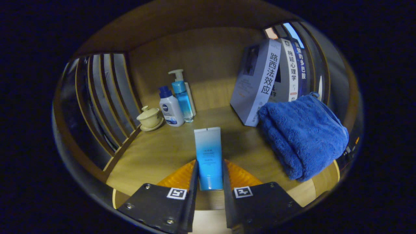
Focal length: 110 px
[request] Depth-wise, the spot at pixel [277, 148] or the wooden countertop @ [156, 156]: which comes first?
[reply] The spot at pixel [277, 148]
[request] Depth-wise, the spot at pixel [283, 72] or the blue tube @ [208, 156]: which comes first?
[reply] The blue tube @ [208, 156]
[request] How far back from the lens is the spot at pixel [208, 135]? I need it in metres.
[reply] 0.149 metres
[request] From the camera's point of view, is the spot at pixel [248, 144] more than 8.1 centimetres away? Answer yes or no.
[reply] Yes
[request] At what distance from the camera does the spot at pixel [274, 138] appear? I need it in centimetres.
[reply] 15.2 centimetres
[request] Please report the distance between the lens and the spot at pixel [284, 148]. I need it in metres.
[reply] 0.124 metres
